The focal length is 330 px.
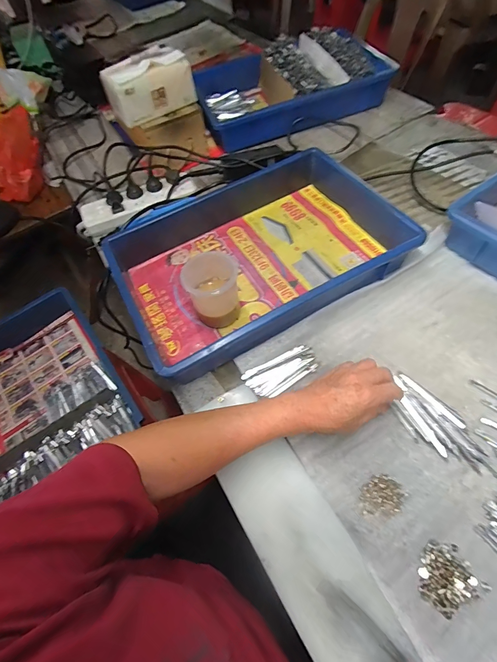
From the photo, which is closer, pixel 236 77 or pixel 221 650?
pixel 221 650

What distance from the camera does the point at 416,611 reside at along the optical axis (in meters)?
0.319

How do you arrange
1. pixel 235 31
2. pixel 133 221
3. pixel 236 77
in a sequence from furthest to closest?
pixel 235 31
pixel 236 77
pixel 133 221

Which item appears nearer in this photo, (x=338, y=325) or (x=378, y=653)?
(x=378, y=653)

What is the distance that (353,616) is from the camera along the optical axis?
31.7 cm

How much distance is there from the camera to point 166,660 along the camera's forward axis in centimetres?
20.6

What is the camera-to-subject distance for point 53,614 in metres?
0.179

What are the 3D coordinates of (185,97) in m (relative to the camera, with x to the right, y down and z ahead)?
(-0.126, -0.466, 0.660)

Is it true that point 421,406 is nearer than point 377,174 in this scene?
Yes

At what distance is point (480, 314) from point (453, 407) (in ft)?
0.494

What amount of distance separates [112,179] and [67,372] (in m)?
0.408

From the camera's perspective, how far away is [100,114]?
2.856ft

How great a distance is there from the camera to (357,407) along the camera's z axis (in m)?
0.353

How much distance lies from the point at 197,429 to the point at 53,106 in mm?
1005

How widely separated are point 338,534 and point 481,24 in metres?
1.959

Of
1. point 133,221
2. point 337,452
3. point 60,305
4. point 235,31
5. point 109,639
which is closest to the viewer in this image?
point 109,639

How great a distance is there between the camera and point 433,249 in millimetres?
535

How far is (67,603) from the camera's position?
0.191m

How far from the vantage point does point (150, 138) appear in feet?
2.164

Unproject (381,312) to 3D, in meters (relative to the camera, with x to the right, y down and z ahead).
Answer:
(0.199, -0.028, 0.498)

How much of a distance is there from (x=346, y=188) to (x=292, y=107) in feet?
0.875

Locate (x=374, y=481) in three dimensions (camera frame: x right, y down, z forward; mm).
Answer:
(145, 174, 382)

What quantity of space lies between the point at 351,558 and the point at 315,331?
11.09 inches
